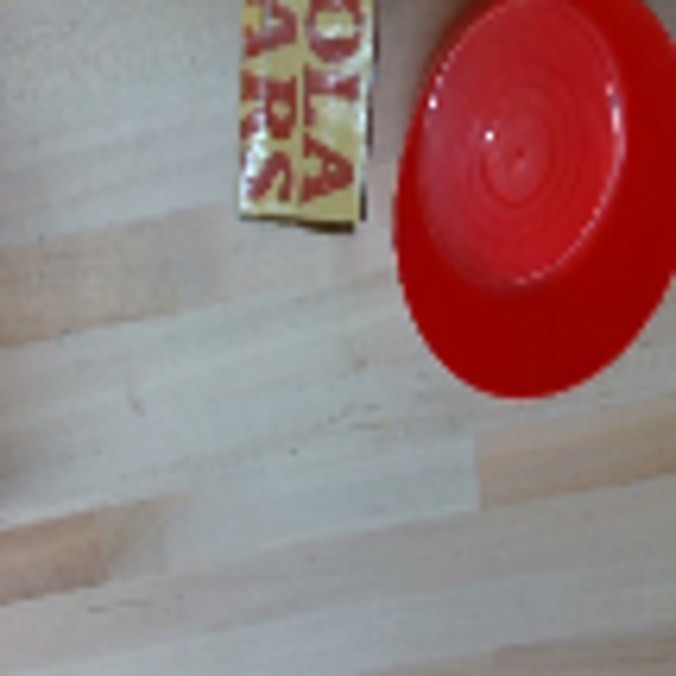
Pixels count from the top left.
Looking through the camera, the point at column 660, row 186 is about 32.6 centimeters away.
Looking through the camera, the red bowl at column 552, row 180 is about 34.2 centimeters away.
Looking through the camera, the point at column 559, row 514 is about 38.9 centimeters away.
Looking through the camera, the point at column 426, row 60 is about 32.4 centimeters away.
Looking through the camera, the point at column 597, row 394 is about 36.9 centimeters away.
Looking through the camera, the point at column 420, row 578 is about 40.1 centimeters away.
